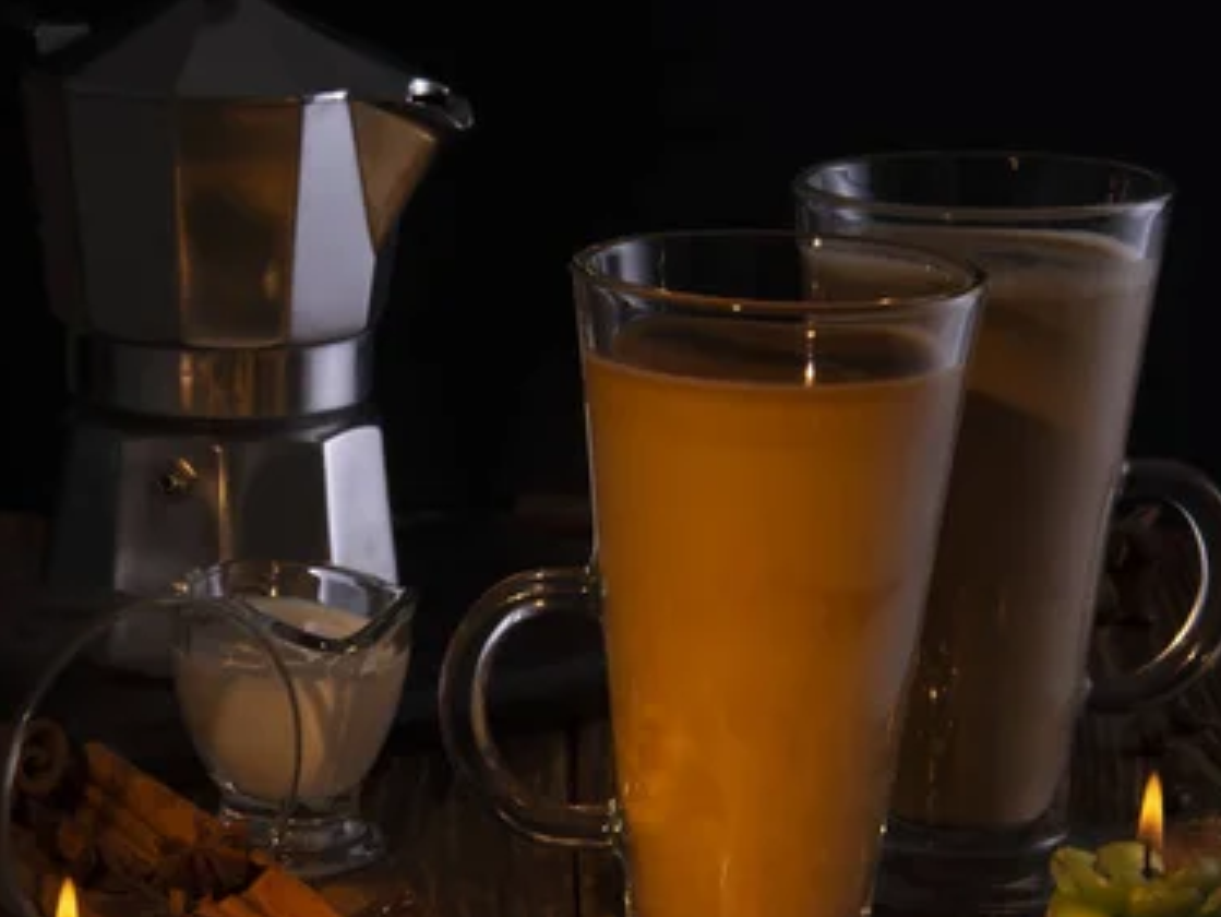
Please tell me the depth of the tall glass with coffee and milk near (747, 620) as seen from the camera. 80.5cm
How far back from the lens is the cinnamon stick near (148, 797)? 90.0cm
